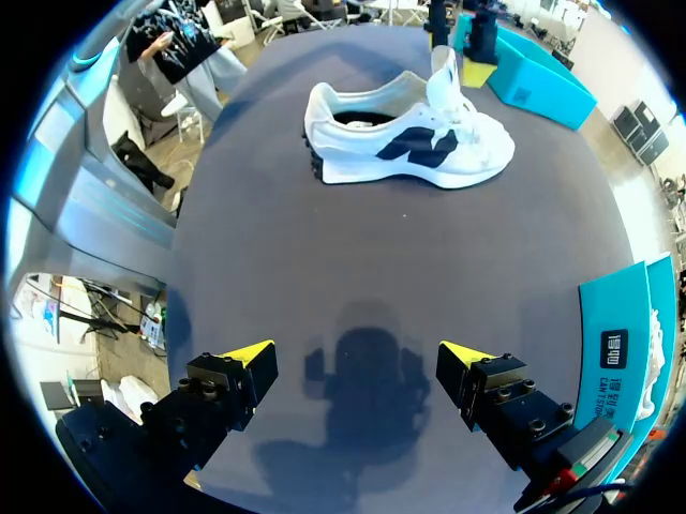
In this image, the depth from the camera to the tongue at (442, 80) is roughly 0.155 meters.
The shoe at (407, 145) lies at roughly 0.216 meters from the camera.
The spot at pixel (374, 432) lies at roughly 0.202 meters from the camera.
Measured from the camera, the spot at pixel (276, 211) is 0.277 meters away.
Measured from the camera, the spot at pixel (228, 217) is 0.281 meters away.
